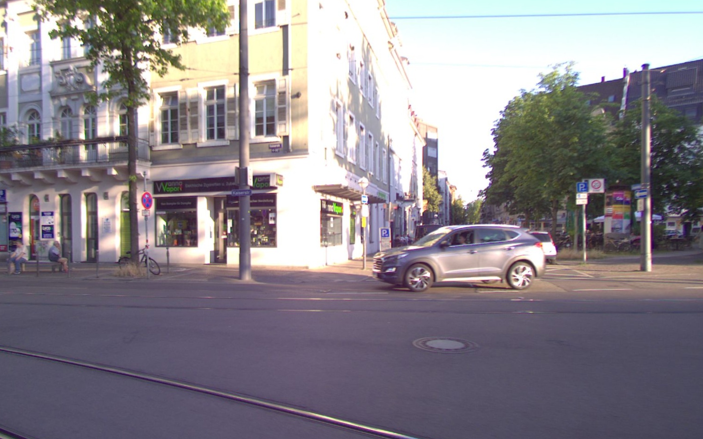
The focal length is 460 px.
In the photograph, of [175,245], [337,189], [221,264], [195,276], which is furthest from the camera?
[175,245]

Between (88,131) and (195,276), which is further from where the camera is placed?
(88,131)

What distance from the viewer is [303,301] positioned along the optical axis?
33.7 feet

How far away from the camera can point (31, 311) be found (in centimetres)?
854

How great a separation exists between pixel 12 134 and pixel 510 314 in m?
24.5

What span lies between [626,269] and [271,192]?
14847 mm

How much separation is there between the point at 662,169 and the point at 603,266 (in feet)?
53.4

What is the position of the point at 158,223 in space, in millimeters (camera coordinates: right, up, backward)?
(-8814, -168, -20534)

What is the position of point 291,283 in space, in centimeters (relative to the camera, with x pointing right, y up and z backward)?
(-189, -196, -1449)

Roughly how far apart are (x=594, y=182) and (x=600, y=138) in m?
4.31

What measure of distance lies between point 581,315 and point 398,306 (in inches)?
128

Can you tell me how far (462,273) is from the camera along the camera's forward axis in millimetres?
11737

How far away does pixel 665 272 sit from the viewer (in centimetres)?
1881

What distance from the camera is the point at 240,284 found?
14.3 metres

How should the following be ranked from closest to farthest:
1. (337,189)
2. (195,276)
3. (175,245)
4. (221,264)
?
1. (195,276)
2. (337,189)
3. (221,264)
4. (175,245)

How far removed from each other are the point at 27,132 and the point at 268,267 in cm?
1500

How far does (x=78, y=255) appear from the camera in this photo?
69.6 feet

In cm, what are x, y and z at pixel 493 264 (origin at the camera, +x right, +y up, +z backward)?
(351, -109, -1191)

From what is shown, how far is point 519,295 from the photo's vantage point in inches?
455

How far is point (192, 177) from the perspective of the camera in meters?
19.7

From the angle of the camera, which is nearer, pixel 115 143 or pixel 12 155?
pixel 115 143

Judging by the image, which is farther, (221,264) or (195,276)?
(221,264)

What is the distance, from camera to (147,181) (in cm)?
2025
